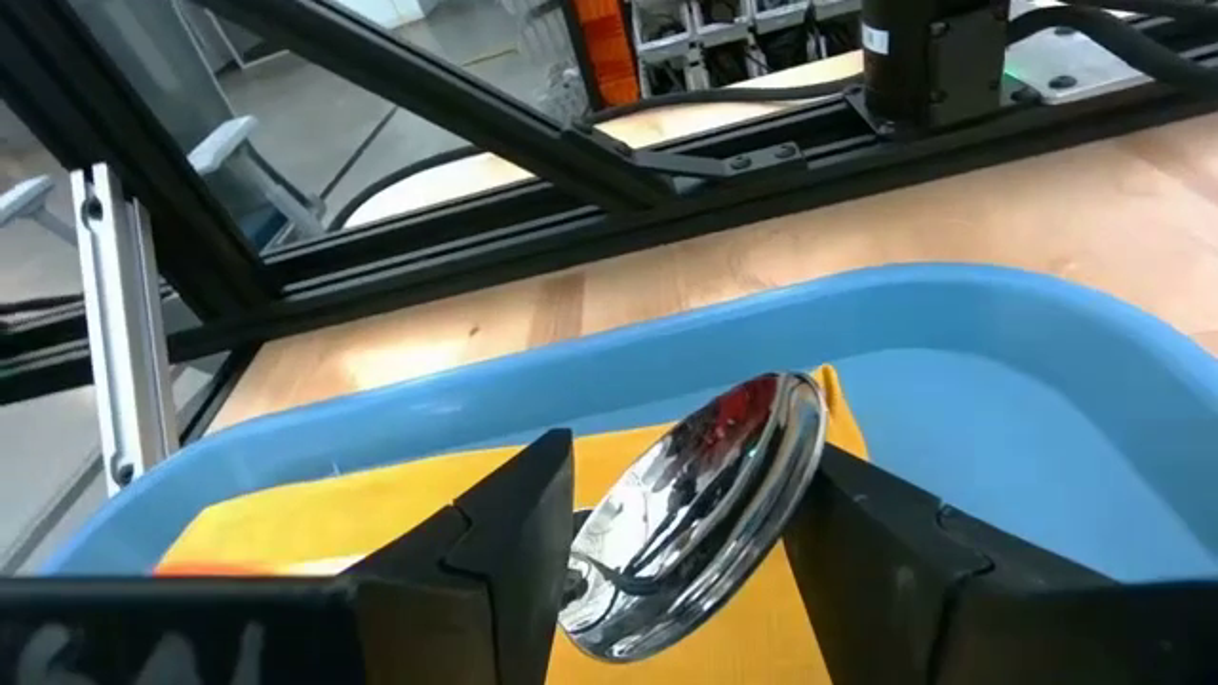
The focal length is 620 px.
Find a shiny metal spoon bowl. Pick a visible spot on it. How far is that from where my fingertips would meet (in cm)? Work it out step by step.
Where the fingertips would meet: at (671, 451), depth: about 10.9 cm
Shiny metal spoon bowl: at (695, 499), depth: about 8.9 cm
Forward = object depth - fingertip depth = 8.9 - 10.9 = -2.0 cm
Right of the fingertips: about 0.2 cm
Down from the fingertips: about 0.4 cm
Distance = sqrt(forward^2 + right^2 + down^2) = sqrt((-2.0)^2 + 0.2^2 + 0.4^2) = 2.0 cm
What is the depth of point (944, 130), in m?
0.26
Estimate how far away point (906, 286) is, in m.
0.20
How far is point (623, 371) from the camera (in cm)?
21.2
